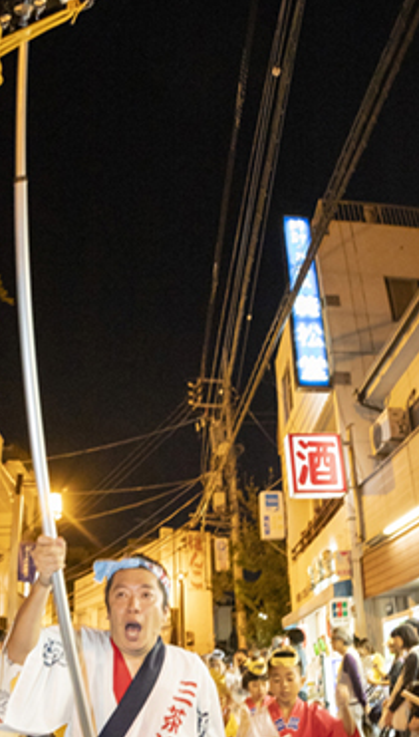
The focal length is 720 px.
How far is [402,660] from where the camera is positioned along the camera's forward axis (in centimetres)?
776

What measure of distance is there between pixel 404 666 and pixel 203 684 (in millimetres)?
4865

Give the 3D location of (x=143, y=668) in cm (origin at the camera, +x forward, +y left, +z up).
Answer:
(301, 29, -132)

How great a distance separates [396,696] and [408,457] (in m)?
8.25

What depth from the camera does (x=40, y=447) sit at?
2.39 meters

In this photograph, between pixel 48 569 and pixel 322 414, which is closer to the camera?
pixel 48 569

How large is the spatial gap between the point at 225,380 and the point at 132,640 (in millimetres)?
21029

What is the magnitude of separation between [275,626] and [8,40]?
3084 centimetres

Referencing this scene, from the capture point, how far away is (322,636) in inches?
841

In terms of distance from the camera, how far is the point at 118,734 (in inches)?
111

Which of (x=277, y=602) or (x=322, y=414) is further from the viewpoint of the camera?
(x=277, y=602)

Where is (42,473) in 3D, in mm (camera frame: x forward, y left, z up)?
(2347, 556, -355)

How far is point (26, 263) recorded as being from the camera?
2569mm

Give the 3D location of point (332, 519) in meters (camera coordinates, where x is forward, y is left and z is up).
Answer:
(20.84, -3.60, -4.47)

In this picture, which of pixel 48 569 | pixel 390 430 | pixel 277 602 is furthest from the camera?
pixel 277 602

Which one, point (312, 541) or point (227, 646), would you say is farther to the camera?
point (227, 646)

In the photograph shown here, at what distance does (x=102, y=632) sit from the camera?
10.4ft

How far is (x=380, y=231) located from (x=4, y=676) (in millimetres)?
21933

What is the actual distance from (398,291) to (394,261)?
43.1 inches

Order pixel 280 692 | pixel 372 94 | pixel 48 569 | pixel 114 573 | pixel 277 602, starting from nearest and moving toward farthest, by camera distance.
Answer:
pixel 48 569
pixel 114 573
pixel 280 692
pixel 372 94
pixel 277 602

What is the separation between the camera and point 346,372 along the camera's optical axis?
20.4m

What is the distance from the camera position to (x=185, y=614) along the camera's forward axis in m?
38.4

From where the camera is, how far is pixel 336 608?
62.2ft
